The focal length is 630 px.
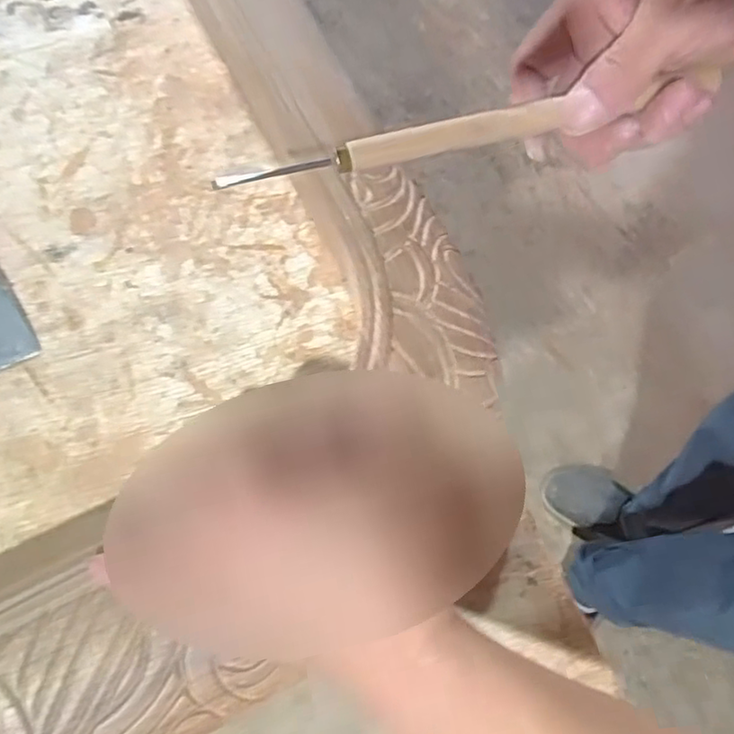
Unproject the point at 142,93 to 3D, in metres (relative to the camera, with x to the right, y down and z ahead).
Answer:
(-0.146, -0.178, 0.437)

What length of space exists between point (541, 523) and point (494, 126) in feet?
3.209

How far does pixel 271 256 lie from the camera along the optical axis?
389 mm

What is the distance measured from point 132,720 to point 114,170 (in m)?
0.318

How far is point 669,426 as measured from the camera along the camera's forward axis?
1.258 metres

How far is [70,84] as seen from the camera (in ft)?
1.447

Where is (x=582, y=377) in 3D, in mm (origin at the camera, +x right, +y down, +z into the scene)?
(450, 26, 1281)

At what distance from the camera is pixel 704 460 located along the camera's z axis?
762 mm

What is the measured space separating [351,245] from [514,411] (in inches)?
37.24

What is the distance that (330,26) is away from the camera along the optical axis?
5.390 ft

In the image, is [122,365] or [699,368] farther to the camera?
[699,368]

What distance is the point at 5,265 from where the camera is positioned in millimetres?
389

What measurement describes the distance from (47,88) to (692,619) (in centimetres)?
73.8

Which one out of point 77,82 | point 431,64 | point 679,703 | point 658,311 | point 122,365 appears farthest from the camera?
point 431,64

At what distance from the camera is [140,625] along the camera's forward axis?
0.282 m

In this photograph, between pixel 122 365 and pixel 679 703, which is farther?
pixel 679 703

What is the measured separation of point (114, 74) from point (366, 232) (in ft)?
0.745

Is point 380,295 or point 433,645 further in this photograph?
point 380,295

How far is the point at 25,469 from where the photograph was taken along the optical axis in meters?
0.346

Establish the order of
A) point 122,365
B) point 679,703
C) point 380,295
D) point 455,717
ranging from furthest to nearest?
point 679,703, point 122,365, point 380,295, point 455,717

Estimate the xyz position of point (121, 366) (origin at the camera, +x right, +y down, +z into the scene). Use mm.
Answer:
(-138, 2, 366)

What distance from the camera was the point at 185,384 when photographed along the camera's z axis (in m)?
0.362

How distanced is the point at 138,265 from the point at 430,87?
4.519ft
